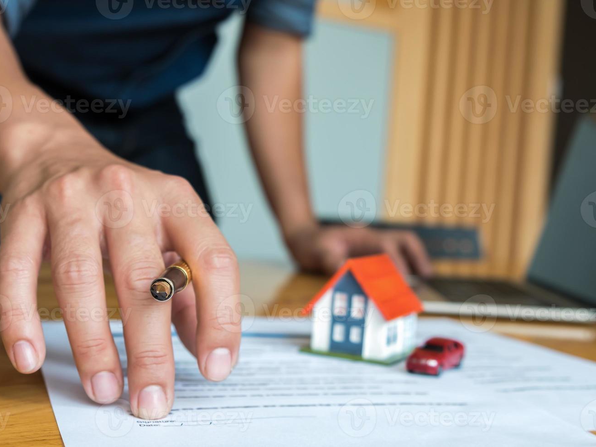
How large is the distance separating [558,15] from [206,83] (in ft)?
6.34

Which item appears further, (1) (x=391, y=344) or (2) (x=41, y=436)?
(1) (x=391, y=344)

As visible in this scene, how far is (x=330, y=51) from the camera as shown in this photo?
250 centimetres

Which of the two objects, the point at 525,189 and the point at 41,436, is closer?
the point at 41,436

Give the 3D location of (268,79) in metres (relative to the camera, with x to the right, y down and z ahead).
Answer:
(-0.06, -0.30, 1.26)

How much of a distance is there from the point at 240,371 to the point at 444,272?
731 millimetres

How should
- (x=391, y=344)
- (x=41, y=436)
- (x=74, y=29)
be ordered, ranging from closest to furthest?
(x=41, y=436)
(x=391, y=344)
(x=74, y=29)

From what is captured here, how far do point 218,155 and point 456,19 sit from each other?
4.50 ft

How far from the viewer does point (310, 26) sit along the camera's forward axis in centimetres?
122

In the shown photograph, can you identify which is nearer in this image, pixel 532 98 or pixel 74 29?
pixel 74 29

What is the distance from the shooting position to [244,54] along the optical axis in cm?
129

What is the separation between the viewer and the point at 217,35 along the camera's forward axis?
1.16m

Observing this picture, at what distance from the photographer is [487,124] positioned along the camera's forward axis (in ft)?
10.3

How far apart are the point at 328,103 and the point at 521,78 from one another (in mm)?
1183

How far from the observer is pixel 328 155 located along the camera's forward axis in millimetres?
2591

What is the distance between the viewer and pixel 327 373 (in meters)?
0.46

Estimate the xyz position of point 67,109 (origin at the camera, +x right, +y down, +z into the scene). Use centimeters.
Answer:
(-39, -19, 103)

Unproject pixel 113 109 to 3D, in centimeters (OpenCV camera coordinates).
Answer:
(-32, -20, 104)

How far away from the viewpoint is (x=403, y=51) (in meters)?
2.69

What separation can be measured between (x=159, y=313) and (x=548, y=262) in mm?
698

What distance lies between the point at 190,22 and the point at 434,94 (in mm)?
2072

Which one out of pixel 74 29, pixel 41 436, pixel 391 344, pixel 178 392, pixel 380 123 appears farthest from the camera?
pixel 380 123

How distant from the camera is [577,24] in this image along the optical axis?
3.16 metres
